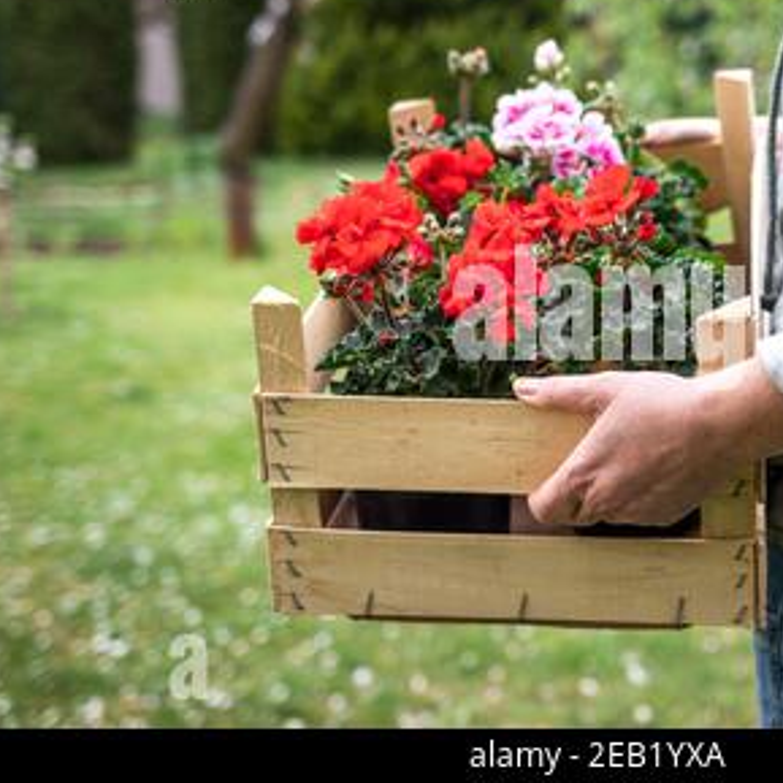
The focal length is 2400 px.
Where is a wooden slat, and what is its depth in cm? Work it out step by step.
Pixel: (513, 581)
Edge pixels: (274, 570), (751, 586)
Span in the image = √((751 − 274)² + (586 − 570)²) = 477 px
Real span ≈ 29.9 cm
Depth = focal length × real span ÷ span in the image = 2400 × 29.9 ÷ 477 = 150.4 cm
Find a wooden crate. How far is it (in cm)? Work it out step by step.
Pixel: (491, 464)
Edge pixels: (274, 508), (757, 470)
Span in the image = √((757 − 274)² + (508 − 470)²) = 484 px
Real span ≈ 30.1 cm
Depth = focal length × real span ÷ span in the image = 2400 × 30.1 ÷ 484 = 149.3 cm
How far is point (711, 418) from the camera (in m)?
1.366
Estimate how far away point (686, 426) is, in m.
1.371
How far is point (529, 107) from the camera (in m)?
1.811
